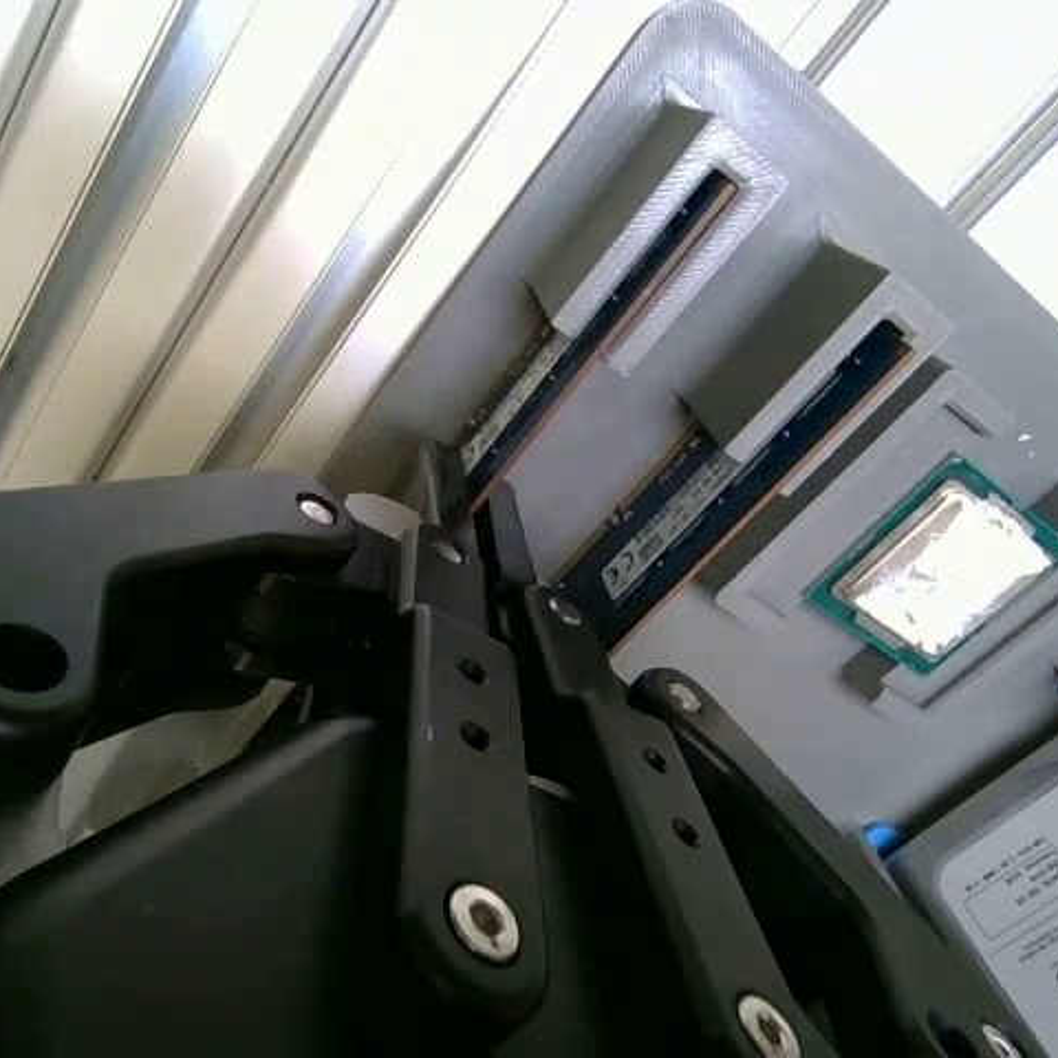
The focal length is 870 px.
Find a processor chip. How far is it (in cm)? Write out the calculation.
Pixel: (955, 552)
Endpoints: (868, 640), (1012, 504)
Span in pixels = √((1012 − 868)² + (640 − 504)²) = 198 px
True span ≈ 3.6 cm
Depth = focal length × true span / span in pixels = 870 × 3.6 / 198 = 15.8 cm
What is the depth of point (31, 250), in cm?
14.6
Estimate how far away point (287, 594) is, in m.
0.103
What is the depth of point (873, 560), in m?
0.162
